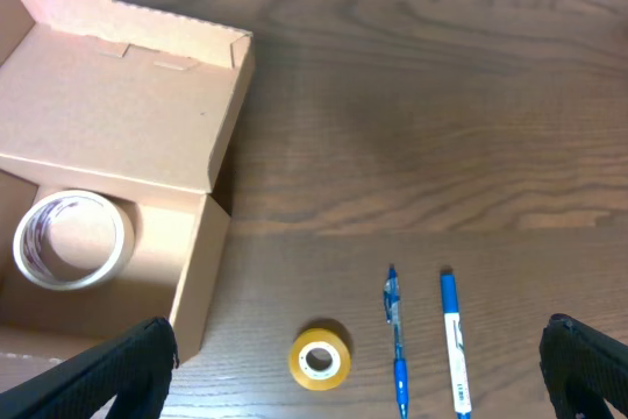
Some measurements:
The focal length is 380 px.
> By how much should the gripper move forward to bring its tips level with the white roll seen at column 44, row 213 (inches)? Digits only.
9.2
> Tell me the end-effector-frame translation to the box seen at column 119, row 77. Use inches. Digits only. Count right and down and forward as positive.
(-8.0, -1.6, 10.4)
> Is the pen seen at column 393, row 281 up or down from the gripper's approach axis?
down
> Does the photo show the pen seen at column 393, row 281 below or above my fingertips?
above
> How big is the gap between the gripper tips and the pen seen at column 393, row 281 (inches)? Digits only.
11.7
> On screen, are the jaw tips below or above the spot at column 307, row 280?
below
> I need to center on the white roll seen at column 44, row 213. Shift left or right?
left
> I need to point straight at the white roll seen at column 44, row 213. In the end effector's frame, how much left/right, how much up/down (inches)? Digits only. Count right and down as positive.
(-11.2, 3.0)
